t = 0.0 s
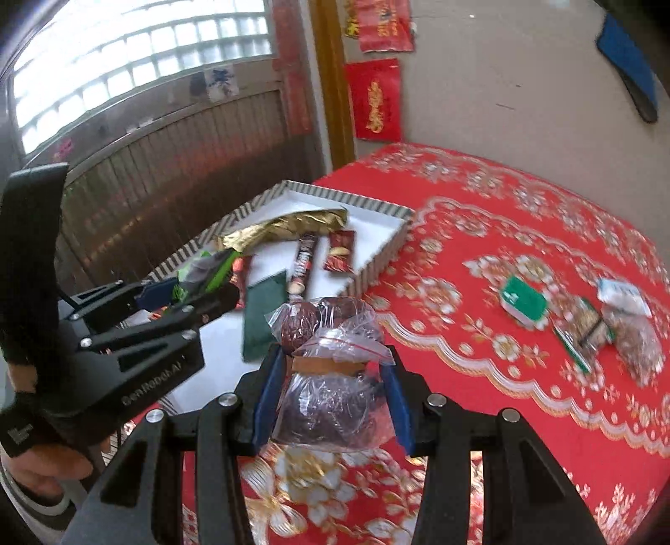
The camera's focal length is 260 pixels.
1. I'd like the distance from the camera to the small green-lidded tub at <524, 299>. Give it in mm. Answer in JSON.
{"estimate_mm": 203}
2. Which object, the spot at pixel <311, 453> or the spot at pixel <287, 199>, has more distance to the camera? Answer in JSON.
{"estimate": "spot at pixel <287, 199>"}
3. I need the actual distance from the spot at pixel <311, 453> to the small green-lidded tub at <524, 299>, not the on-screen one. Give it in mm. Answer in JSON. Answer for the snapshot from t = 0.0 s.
{"estimate_mm": 235}
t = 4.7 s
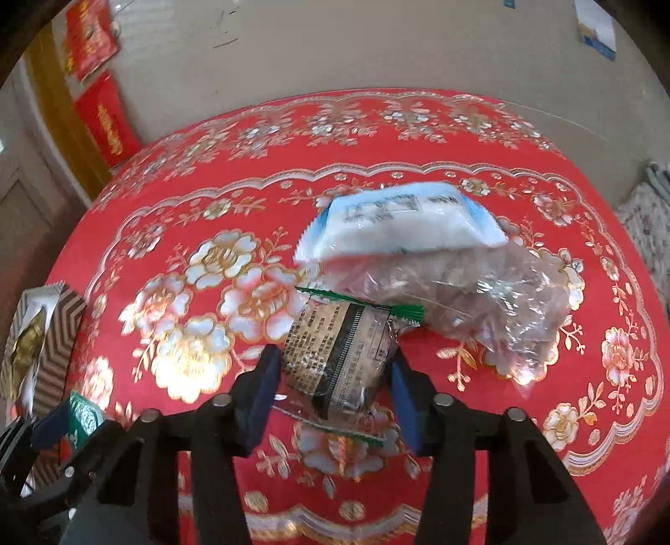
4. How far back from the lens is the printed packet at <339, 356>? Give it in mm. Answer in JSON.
{"estimate_mm": 106}
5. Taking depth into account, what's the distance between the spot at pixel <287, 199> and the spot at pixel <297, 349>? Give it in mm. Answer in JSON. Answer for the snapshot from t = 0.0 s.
{"estimate_mm": 348}
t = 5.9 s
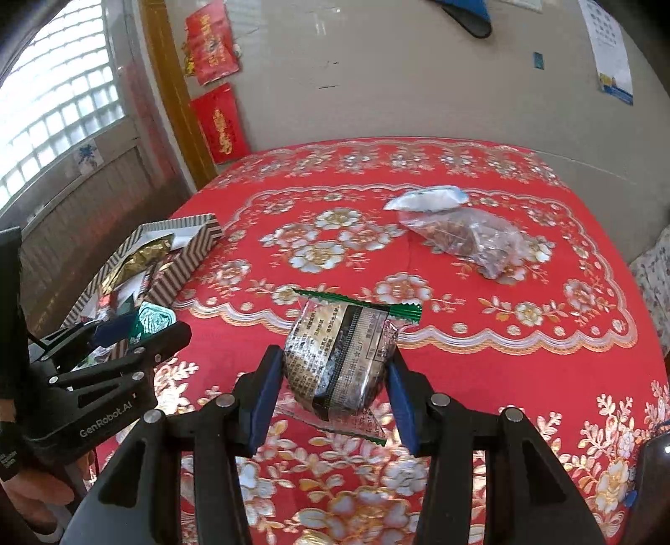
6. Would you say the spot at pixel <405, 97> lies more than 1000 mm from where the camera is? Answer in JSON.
{"estimate": false}
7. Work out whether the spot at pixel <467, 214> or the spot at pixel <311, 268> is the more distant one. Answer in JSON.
{"estimate": "spot at pixel <311, 268>"}
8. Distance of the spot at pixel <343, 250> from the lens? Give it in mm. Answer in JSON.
{"estimate_mm": 285}
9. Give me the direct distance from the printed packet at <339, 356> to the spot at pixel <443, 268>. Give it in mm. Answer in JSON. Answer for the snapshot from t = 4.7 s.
{"estimate_mm": 57}
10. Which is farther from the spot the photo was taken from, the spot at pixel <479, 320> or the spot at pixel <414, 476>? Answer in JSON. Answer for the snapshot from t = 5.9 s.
{"estimate": "spot at pixel <479, 320>"}
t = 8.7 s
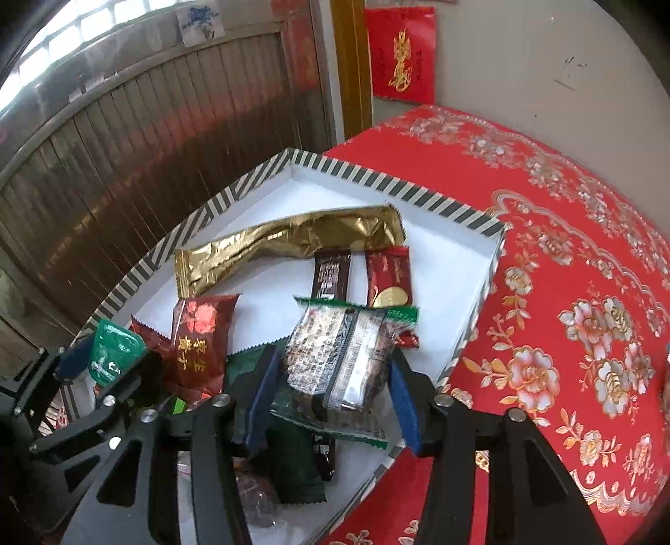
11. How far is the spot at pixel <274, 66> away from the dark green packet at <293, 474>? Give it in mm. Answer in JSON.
{"estimate_mm": 580}
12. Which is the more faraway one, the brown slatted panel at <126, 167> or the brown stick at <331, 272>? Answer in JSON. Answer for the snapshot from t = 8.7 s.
{"estimate": "brown slatted panel"}
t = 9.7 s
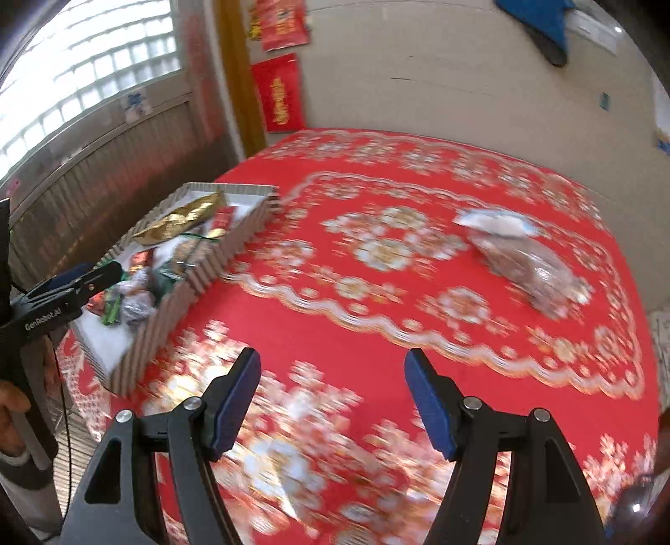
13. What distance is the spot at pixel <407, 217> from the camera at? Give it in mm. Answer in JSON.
{"estimate_mm": 321}
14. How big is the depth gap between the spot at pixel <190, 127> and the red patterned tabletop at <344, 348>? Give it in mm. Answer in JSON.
{"estimate_mm": 339}
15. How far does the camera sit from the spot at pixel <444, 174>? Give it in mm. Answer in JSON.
{"estimate_mm": 404}
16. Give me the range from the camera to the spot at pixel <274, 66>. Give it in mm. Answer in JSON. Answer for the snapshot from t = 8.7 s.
{"estimate_mm": 359}
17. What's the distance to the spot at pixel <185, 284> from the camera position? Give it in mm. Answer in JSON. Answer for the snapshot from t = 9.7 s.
{"estimate_mm": 235}
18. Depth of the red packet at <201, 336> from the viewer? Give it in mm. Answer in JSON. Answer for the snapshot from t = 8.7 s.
{"estimate_mm": 143}
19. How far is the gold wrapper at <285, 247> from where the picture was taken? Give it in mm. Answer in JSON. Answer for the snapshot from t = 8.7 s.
{"estimate_mm": 182}
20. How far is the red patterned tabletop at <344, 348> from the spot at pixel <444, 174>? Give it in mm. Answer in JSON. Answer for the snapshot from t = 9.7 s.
{"estimate_mm": 369}
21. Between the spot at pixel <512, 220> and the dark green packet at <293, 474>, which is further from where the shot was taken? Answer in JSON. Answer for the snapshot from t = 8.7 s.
{"estimate": "spot at pixel <512, 220>"}
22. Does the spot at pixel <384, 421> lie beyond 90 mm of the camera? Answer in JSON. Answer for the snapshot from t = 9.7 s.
{"estimate": true}
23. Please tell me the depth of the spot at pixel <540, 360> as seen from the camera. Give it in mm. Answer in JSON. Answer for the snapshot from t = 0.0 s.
{"estimate_mm": 172}
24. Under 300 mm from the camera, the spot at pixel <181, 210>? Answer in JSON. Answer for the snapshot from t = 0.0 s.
{"estimate": false}
